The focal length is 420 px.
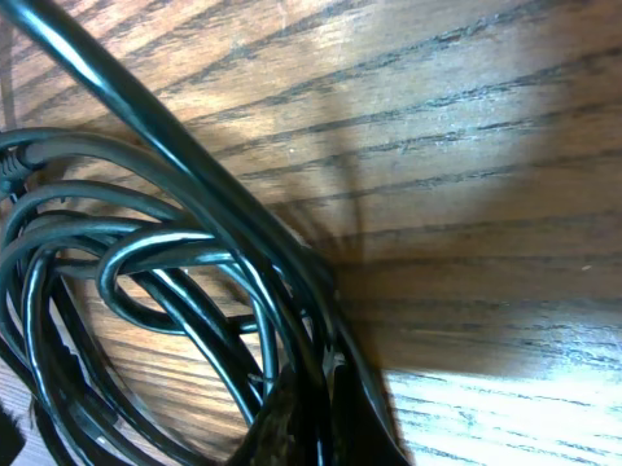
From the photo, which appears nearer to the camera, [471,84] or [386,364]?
[471,84]

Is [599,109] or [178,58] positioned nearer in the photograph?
[599,109]

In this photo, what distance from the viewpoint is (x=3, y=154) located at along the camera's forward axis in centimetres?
11.7

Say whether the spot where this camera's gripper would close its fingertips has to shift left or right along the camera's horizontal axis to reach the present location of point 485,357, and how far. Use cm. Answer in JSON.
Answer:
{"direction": "right", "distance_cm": 3.2}

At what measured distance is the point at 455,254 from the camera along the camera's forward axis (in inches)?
3.13

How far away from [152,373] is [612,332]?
0.434ft

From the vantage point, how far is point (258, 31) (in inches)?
3.15

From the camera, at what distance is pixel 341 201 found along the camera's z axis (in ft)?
0.28

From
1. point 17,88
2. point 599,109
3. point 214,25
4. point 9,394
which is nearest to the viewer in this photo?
point 599,109

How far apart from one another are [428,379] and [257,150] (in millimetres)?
64

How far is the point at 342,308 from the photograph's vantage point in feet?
0.31

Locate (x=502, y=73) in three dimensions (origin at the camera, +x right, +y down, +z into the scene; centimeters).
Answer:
(3.0, -2.5, 6.4)

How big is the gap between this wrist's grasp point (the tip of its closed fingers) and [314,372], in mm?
15

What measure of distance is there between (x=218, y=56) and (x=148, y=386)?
0.12 meters

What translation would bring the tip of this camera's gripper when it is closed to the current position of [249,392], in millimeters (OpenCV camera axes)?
(-19, 5, 10)

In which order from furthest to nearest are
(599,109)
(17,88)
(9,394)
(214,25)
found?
1. (9,394)
2. (17,88)
3. (214,25)
4. (599,109)

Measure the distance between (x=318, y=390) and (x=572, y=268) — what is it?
0.05m

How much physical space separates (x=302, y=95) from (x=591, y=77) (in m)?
0.05

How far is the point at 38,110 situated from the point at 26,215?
0.095 feet

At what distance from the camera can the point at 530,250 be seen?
0.07m

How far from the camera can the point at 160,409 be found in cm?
15.1

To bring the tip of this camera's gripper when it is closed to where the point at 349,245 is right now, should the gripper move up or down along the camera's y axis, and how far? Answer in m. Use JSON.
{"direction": "up", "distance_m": 0.032}

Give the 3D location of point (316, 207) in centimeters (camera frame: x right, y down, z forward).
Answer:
(0.1, -0.5, 8.9)

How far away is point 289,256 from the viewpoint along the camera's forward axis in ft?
0.26

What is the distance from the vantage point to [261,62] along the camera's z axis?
8.2 centimetres

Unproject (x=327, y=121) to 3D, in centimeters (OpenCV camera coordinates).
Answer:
(0.3, -2.2, 8.1)

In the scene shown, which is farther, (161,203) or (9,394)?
(9,394)
